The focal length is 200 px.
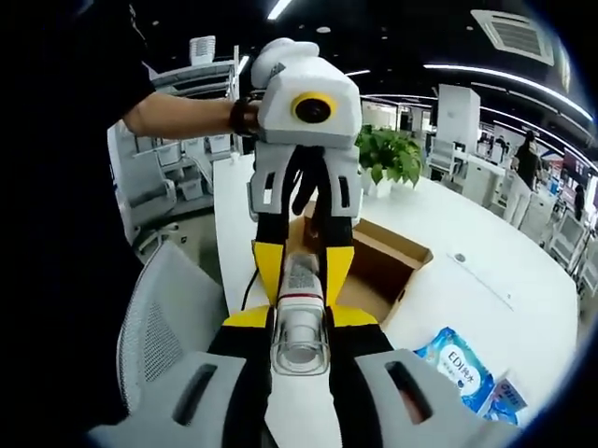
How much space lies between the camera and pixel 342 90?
9.8 cm

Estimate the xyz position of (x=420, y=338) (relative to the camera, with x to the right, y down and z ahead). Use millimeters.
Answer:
(220, 214, 260)

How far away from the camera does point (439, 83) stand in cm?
328.0

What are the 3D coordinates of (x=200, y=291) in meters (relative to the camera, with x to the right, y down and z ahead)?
(-0.188, 0.134, 0.322)

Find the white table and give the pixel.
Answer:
(487, 280)

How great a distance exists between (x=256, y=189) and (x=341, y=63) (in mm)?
5803

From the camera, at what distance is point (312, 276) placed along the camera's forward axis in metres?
0.128

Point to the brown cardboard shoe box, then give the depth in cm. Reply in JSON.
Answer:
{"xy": [388, 257], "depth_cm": 34.4}

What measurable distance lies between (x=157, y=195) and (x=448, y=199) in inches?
94.13

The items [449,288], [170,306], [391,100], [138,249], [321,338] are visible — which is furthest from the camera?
[391,100]

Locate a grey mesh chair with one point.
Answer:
(154, 322)

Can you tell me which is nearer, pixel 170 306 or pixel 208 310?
pixel 170 306

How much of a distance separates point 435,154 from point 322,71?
3.425m

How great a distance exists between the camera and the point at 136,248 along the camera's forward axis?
1585 millimetres

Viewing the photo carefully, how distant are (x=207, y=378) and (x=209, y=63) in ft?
7.908

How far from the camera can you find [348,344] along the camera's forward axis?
66mm

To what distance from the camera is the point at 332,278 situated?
0.421 ft

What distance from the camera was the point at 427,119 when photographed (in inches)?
169.57

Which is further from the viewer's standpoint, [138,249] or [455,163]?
[455,163]

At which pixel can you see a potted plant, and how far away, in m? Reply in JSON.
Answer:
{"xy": [388, 154], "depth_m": 0.639}

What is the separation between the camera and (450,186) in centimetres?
262.0

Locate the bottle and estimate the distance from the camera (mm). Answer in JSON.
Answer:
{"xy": [300, 340], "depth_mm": 82}
